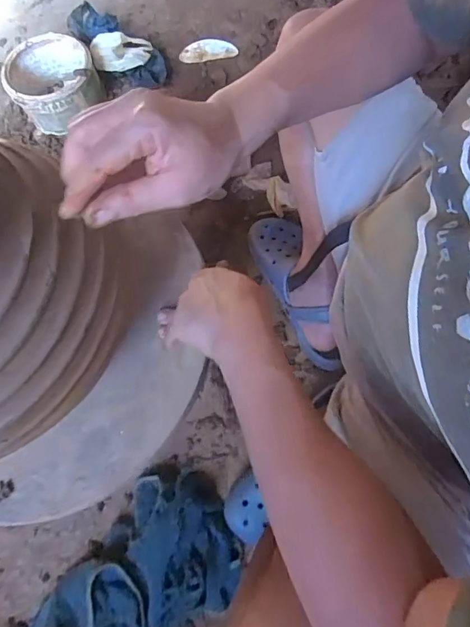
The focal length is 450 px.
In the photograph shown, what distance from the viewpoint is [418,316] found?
0.962 feet

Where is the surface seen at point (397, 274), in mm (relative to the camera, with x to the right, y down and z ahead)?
(120, -36, 332)

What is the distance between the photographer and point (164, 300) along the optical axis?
0.576 m

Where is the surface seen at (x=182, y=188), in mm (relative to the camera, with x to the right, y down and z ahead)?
(-37, -92, 301)

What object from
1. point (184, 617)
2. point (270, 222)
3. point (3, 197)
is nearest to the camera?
point (3, 197)

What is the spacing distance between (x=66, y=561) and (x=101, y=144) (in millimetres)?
697

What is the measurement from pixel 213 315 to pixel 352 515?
0.190 m

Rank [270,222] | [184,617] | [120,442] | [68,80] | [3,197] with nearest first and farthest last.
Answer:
[3,197] → [120,442] → [184,617] → [270,222] → [68,80]

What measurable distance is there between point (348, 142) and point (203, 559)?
597 mm

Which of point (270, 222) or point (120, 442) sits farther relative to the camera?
point (270, 222)

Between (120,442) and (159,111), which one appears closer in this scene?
(159,111)

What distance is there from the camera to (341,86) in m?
0.363

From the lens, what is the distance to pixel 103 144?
27.8 cm

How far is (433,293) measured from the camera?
0.915 feet

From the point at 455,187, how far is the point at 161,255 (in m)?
0.396

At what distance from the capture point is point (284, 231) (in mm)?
807

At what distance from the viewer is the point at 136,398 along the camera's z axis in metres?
0.556

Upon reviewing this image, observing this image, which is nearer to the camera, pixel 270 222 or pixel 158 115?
pixel 158 115

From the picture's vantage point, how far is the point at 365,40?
34.8 centimetres

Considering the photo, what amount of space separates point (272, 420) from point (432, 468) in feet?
0.552

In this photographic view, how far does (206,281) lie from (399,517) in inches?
10.09

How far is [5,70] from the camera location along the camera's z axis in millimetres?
806

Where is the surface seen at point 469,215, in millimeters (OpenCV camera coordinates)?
(140, -63, 256)
